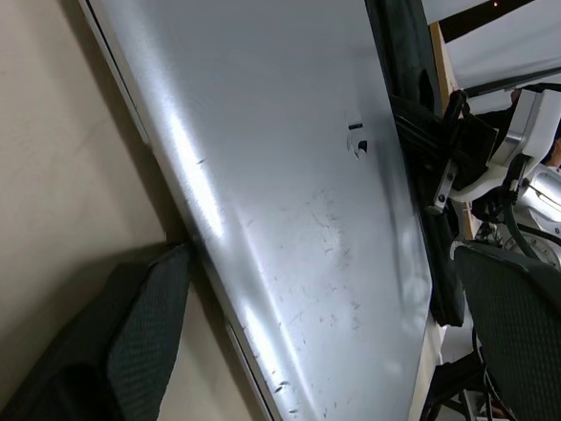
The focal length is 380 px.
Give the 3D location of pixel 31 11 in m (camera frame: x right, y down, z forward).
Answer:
(-0.050, -0.039, 0.075)

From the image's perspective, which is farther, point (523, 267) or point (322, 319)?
point (322, 319)

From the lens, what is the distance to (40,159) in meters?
0.07

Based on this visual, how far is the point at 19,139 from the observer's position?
0.07 meters

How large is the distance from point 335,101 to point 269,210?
7.7 cm

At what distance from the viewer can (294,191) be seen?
11.9 cm

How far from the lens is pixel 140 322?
0.218 feet

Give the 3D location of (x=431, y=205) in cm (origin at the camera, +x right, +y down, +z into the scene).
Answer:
(11.6, -0.4, 28.6)

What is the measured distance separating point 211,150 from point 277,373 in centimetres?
6.3

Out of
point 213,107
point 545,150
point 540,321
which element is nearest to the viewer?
point 540,321

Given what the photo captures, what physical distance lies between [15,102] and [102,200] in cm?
2.4

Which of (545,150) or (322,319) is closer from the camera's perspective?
(322,319)

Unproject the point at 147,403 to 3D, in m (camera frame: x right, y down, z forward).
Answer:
(-0.024, 0.035, 0.068)

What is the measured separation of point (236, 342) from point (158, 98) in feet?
0.21

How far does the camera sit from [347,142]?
16.7cm

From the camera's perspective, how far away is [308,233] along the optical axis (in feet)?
0.40

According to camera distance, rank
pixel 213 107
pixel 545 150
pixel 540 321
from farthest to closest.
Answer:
pixel 545 150 > pixel 213 107 > pixel 540 321

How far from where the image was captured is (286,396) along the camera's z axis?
0.11m

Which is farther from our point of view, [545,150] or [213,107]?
[545,150]

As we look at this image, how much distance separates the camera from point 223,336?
0.10 metres

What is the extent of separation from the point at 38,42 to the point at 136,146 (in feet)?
0.09

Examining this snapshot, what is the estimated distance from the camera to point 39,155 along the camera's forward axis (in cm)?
7.5
